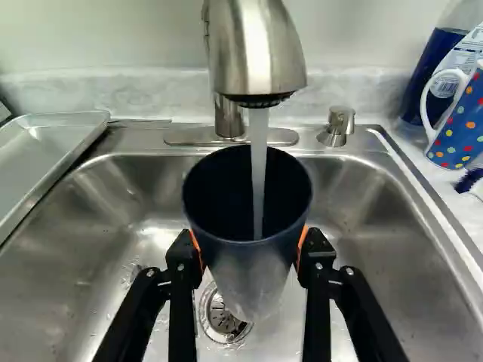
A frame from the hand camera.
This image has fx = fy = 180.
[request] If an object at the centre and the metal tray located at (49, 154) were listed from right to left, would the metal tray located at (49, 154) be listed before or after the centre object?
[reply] After
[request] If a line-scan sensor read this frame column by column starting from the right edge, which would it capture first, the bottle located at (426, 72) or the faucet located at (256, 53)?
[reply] The bottle
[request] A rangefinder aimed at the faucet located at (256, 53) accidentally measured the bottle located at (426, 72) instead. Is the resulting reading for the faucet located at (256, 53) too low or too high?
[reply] Too high
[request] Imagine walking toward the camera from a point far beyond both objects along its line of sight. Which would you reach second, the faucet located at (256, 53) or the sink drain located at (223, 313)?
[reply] The faucet
